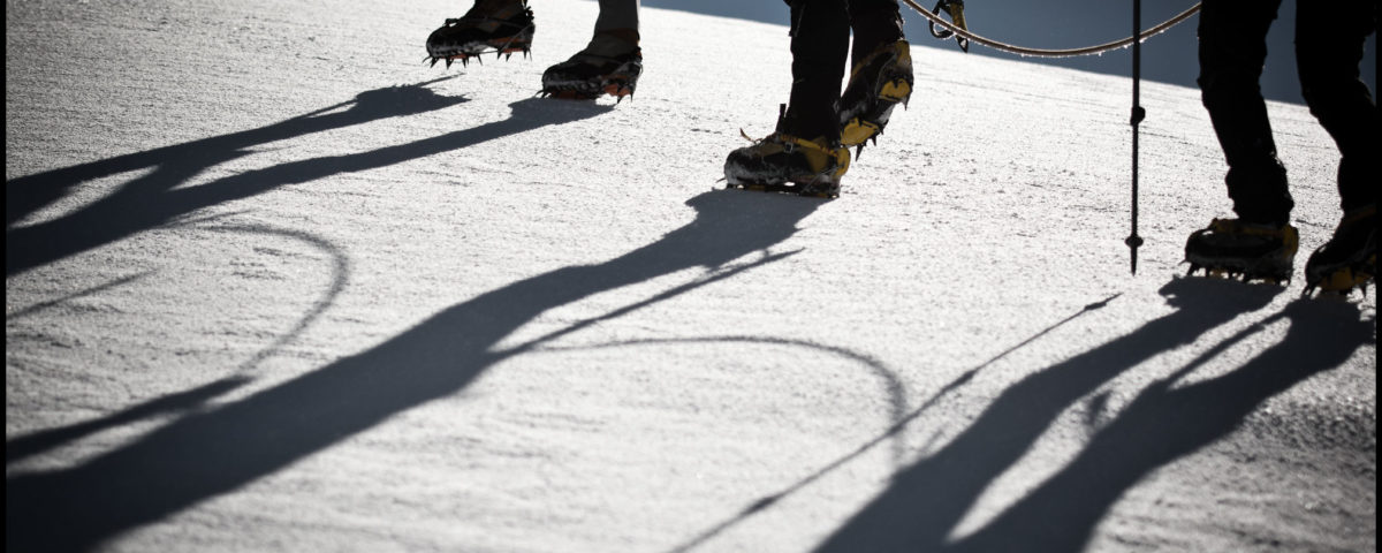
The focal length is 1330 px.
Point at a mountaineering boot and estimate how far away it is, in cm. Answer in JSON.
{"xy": [875, 92], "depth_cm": 326.9}
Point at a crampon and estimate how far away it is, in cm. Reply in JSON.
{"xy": [788, 166], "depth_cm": 303.8}
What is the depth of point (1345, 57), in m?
2.507
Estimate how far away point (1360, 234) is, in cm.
245.6
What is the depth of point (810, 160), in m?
3.029
